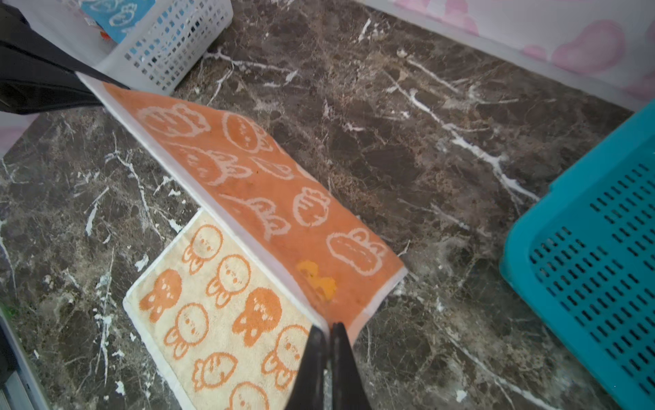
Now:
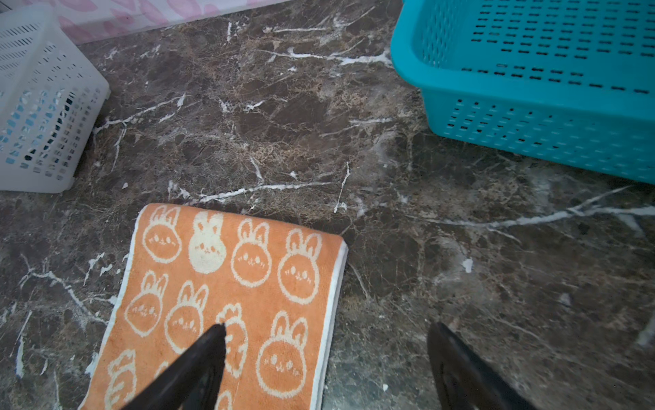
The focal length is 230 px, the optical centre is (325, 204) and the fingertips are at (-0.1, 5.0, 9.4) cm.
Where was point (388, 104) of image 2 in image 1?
[474, 212]
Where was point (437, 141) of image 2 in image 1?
[497, 278]
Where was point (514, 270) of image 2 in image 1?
out of view
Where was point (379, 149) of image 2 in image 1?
[443, 249]
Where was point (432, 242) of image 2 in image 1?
[442, 358]
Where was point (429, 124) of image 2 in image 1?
[501, 264]
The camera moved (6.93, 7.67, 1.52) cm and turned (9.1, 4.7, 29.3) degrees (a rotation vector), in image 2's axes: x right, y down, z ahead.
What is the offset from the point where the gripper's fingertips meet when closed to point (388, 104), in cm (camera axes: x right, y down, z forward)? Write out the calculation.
In image 1: (474, 212)
Lens distortion: small, but non-square pixels can throw off triangulation
Estimated depth ≈ 25.8 cm
Right of the camera ≈ 7.0 cm
Down from the camera ≈ -10.6 cm
From the fingertips = (right, down, depth) − fingertips = (7.0, -10.6, 25.8) − (-0.1, 5.0, 9.4) = (7.1, -15.6, 16.4) cm
If I closed now, would that point be between the fingertips? no
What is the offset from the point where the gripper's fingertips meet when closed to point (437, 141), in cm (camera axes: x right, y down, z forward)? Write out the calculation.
In image 1: (497, 278)
Lens distortion: small, but non-square pixels can throw off triangulation
Estimated depth ≈ 23.3 cm
Right of the camera ≈ 11.3 cm
Down from the camera ≈ -6.0 cm
From the fingertips = (right, down, depth) − fingertips = (11.3, -6.0, 23.3) − (-0.1, 5.0, 9.4) = (11.4, -11.0, 13.9) cm
If I closed now, would that point be between the fingertips? no
